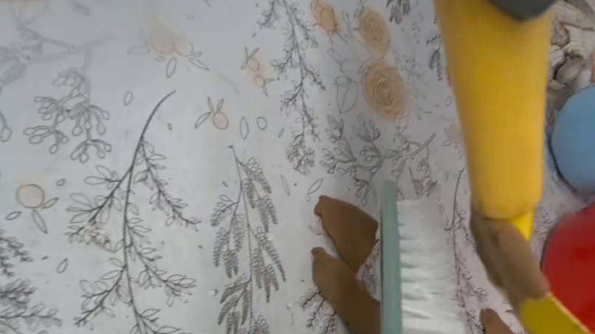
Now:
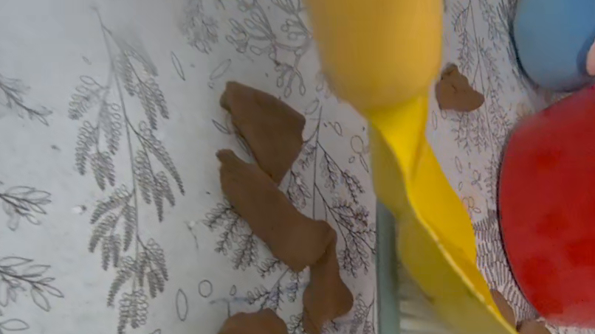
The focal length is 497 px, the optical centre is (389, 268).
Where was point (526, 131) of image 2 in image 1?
[566, 228]
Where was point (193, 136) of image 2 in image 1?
[294, 237]
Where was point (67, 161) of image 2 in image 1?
[207, 257]
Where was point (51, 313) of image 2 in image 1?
out of view
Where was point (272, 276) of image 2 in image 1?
out of view
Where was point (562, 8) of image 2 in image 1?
[593, 126]
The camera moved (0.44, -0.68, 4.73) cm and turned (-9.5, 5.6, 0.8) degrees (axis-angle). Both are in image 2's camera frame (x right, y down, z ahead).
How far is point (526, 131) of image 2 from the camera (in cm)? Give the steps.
Same point in image 1: (566, 228)
Lens distortion: small, but non-square pixels can throw off triangulation
Depth ~ 35.0 cm
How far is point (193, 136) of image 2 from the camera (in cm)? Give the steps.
Same point in image 1: (294, 237)
Lens distortion: small, but non-square pixels can throw off triangulation
Depth ~ 20.5 cm
